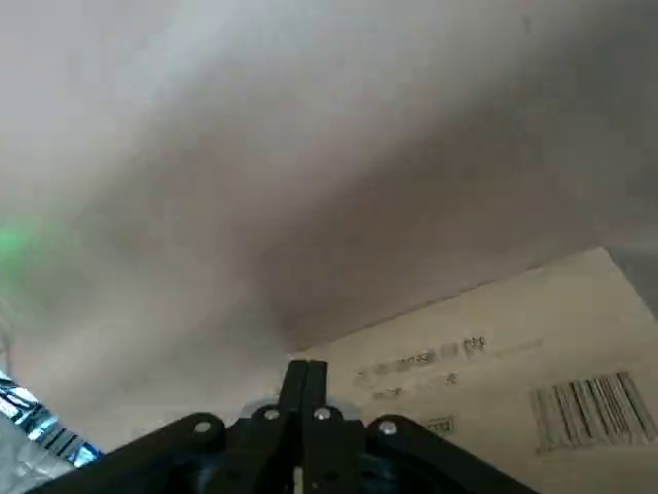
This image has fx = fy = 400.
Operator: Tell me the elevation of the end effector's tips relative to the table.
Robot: The fingertips are 22.1 cm off the table.
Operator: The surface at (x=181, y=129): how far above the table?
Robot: Relative to the table, the height of the surface at (x=181, y=129) is 0.0 cm.
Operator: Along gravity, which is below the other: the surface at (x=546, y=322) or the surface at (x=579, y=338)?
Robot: The one that's lower is the surface at (x=546, y=322).
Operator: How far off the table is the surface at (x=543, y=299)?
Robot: The surface at (x=543, y=299) is 4.8 cm above the table.
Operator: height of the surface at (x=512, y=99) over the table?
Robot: Relative to the table, the height of the surface at (x=512, y=99) is 0.0 cm.
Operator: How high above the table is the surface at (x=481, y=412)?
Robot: Relative to the table, the height of the surface at (x=481, y=412) is 14.0 cm.
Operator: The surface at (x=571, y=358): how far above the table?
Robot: The surface at (x=571, y=358) is 11.5 cm above the table.
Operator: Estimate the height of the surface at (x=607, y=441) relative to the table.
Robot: Measured up from the table, the surface at (x=607, y=441) is at 17.2 cm.
